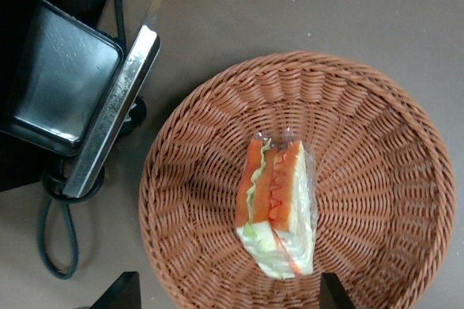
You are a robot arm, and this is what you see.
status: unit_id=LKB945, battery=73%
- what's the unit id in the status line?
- The unit id is LKB945.
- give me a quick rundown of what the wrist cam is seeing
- A round brown wicker basket sits on a grey surface with a wrapped sandwich inside it. At the upper left there's a shiny metal tray-like thing, a long metal piece and a dark looped cord. Two dark gripper tips poke in at the bottom edge.
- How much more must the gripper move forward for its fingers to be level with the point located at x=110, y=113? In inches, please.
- 3.9 inches.
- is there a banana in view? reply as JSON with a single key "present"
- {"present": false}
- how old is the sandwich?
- Can't tell the sandwich's age from a photo.
